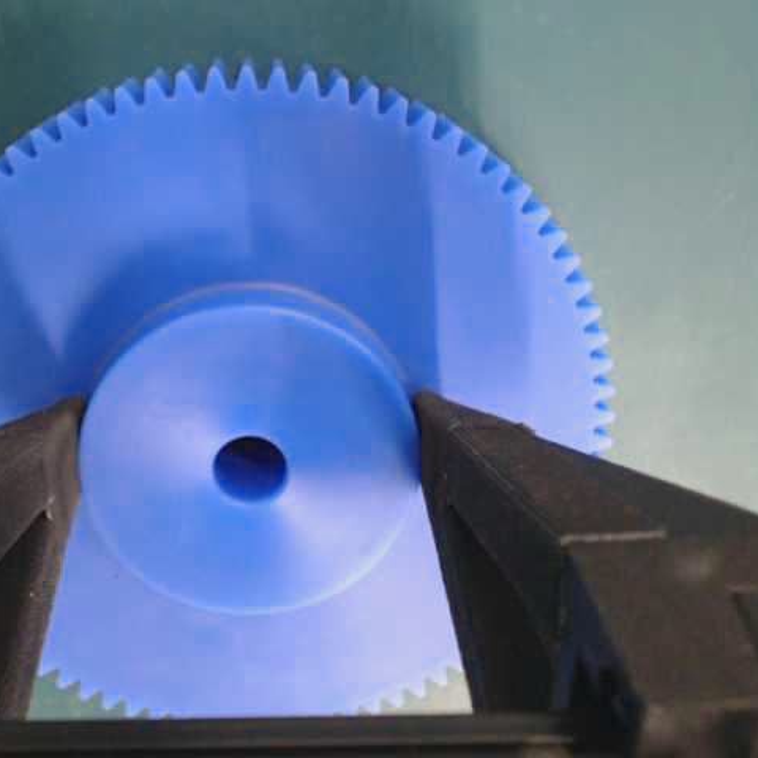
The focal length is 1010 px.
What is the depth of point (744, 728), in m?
0.09
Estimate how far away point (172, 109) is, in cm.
15.4
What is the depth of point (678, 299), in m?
0.18
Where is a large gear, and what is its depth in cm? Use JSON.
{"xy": [247, 207], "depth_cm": 15.9}
